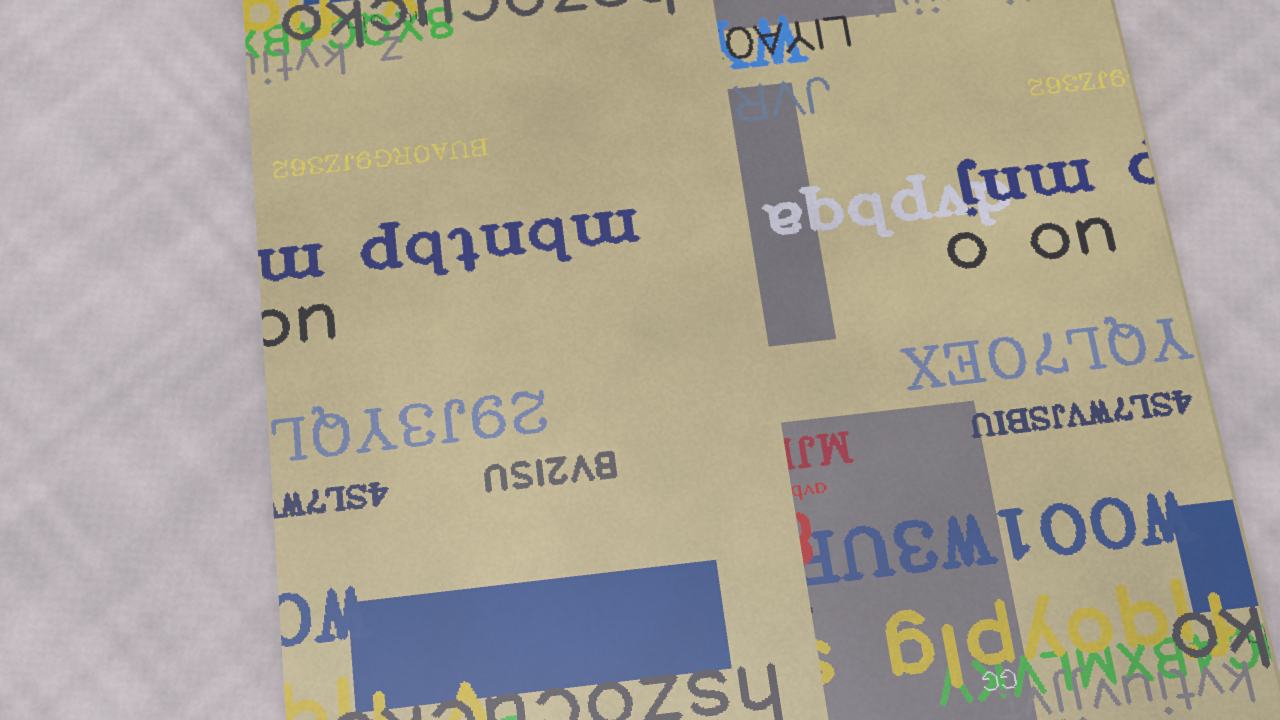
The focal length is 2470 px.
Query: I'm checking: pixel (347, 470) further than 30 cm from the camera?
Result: yes
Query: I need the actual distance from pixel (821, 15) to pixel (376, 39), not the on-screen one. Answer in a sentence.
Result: The actual distance between pixel (821, 15) and pixel (376, 39) is close to 8.7 cm.
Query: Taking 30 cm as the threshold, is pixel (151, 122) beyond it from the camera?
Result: yes
